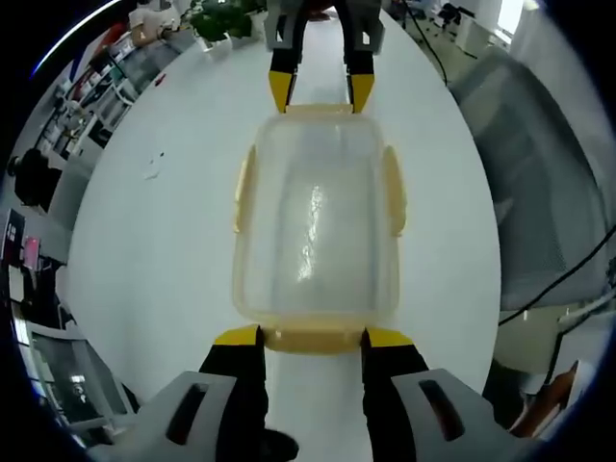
[request] Looking at this photo, what's the depth of the surface at (307, 72)?
[reply] The distance from the camera to the surface at (307, 72) is 33.2 cm.
[request] Compute the depth of the surface at (336, 67) in camera coordinates.
[reply] From the viewpoint of this photo, the surface at (336, 67) is 32.9 cm away.
[request] How far would I have to move to get from the surface at (238, 104) to the surface at (307, 72) in a straight line?
[reply] The surface at (238, 104) and the surface at (307, 72) are 15.9 cm apart.
